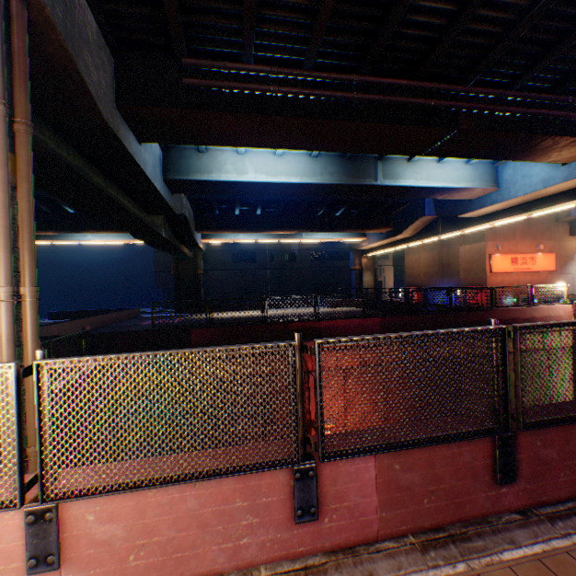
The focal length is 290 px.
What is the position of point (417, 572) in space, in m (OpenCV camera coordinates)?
(1.24, 2.73, 2.83)

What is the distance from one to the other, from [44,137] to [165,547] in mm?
8783

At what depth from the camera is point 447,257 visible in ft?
96.9

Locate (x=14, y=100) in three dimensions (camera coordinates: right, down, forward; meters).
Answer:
(-4.47, -3.07, 4.81)

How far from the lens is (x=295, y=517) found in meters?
2.92

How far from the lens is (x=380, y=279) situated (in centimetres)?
5032

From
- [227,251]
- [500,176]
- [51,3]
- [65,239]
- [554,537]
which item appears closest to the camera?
[554,537]

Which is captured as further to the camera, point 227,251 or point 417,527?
point 227,251

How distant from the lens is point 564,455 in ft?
11.9

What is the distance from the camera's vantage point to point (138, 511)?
273 centimetres

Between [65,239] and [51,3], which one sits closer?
[51,3]

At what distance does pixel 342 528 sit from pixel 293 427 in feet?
4.33

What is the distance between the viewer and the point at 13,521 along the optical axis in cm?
255

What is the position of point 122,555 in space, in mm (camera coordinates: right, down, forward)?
(-1510, 2440, 2706)

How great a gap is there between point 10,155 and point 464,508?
8028 mm

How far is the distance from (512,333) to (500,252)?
90.3 ft

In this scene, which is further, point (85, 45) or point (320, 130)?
point (320, 130)

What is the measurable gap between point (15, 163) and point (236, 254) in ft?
137

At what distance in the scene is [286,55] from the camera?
835cm

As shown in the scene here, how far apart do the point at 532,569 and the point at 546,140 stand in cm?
1351

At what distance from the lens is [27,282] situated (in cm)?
473

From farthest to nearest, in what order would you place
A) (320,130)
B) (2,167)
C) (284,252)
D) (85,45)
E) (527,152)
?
(284,252) > (527,152) > (320,130) > (85,45) > (2,167)

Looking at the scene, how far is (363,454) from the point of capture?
2.91 m
